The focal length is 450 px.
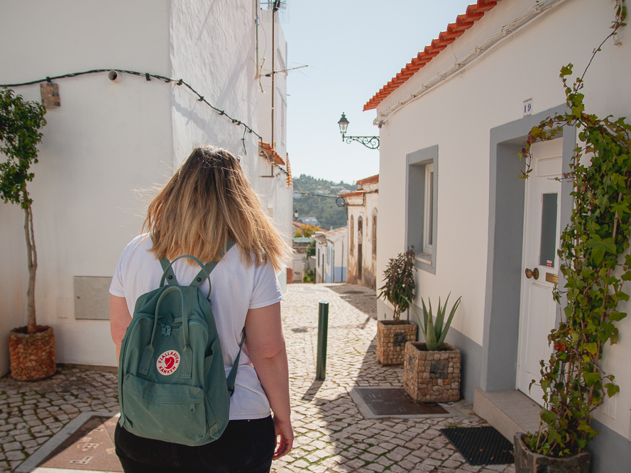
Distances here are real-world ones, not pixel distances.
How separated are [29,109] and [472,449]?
5.09 meters

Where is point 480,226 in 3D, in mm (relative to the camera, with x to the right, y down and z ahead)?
(1545, -93, 4275)

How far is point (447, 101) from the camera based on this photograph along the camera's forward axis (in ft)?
16.5

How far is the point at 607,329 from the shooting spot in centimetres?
257

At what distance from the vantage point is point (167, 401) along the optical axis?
1.34 m

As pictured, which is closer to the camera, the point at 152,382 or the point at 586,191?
the point at 152,382

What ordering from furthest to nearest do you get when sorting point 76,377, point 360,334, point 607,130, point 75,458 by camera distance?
point 360,334 → point 76,377 → point 75,458 → point 607,130

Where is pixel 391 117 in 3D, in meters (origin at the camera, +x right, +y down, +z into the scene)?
(1.20, -1.88, 7.18)

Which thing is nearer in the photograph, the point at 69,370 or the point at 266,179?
the point at 69,370

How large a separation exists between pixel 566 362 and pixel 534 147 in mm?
1884

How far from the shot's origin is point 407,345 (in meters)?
4.69

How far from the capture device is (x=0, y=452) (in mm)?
3301

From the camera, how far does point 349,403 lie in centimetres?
449

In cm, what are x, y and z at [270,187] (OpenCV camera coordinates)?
(-124, -134, 1236)

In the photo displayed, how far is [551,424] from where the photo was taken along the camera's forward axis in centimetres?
277

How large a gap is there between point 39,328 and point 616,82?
5.54 meters

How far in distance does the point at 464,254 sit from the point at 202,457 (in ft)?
12.3

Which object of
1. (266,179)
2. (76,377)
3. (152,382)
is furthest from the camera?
(266,179)

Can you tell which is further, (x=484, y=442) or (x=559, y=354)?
(x=484, y=442)

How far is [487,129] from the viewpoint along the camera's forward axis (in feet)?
13.6

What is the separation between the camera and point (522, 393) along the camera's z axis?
402 centimetres

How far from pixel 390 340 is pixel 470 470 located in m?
2.47

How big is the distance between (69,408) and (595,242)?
14.3 feet
